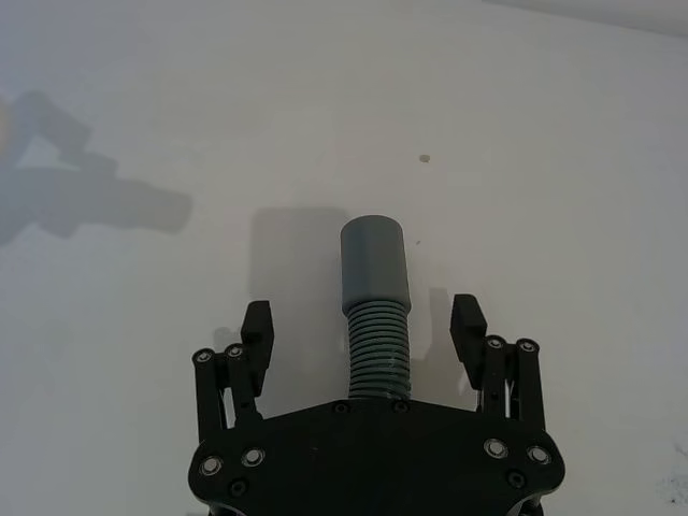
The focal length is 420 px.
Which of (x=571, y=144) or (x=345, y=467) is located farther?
(x=571, y=144)

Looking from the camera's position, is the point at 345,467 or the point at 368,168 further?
the point at 368,168

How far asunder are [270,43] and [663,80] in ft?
0.800

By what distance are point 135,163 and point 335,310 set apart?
133 mm

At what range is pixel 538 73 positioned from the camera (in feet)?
0.848

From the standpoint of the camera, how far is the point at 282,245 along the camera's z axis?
209 millimetres

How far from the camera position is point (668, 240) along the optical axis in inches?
8.13

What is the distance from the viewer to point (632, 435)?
6.91 inches

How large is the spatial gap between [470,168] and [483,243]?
1.79 inches

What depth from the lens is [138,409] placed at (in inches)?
6.98

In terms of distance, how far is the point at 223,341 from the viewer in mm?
189

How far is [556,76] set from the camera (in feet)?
0.844

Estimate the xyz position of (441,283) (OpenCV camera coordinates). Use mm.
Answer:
(46, 12, 203)

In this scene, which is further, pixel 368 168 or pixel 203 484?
pixel 368 168

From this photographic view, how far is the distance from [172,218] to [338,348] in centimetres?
10.4

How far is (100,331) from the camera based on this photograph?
0.188 m

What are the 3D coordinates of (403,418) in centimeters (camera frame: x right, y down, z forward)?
(1.5, 4.3, 11.2)
